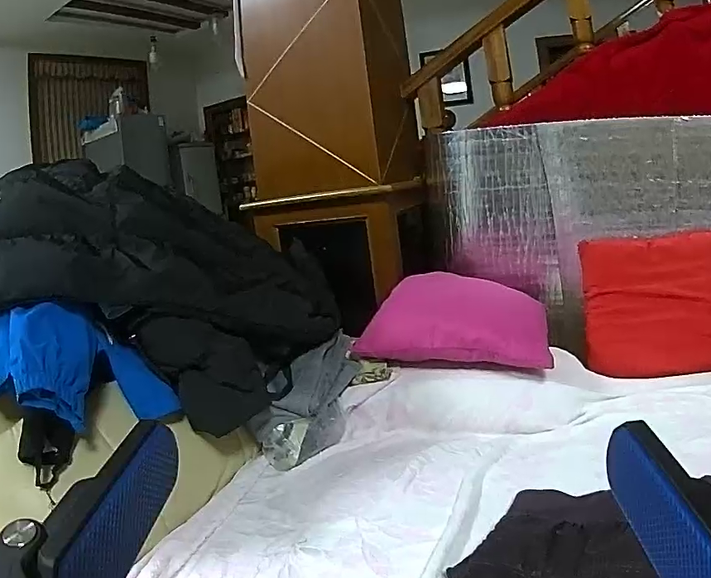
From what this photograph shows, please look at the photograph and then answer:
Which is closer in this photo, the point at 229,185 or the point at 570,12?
the point at 570,12

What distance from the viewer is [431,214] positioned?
142.9 centimetres

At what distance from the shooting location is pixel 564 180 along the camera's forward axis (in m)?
1.24

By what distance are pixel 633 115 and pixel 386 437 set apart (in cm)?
100.2

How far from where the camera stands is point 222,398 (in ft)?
2.69

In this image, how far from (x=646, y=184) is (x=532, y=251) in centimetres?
37.1

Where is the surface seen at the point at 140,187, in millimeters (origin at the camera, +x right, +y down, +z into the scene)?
(-400, -184, 868)

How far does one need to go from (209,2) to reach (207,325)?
4560mm

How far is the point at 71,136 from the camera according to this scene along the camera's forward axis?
412.2cm

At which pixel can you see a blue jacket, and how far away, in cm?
(36, 355), 59.0 cm

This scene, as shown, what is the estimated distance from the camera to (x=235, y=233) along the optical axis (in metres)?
1.04

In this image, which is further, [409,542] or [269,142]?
[269,142]

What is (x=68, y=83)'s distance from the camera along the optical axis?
4.04m

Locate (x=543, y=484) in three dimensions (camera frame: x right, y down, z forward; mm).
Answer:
(285, 302, 704)

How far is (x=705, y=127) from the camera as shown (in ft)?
3.35

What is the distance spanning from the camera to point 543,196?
1283 mm

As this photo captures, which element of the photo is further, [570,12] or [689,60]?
[570,12]

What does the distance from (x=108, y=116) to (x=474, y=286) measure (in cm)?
455.3
